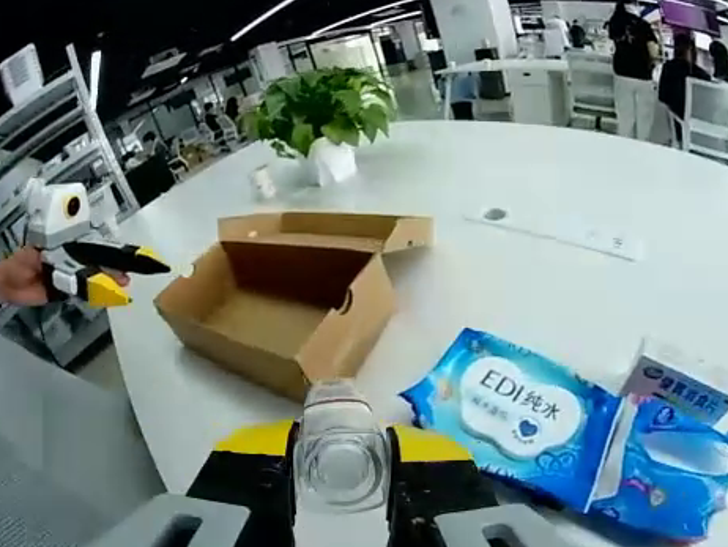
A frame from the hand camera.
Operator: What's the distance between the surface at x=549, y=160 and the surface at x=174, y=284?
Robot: The distance is about 78.8 centimeters.
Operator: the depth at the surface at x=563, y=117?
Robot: 252.9 centimeters or so.
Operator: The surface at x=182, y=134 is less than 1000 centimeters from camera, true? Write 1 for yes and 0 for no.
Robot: 1
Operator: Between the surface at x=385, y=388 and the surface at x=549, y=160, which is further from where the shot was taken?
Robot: The surface at x=549, y=160 lies farther out.
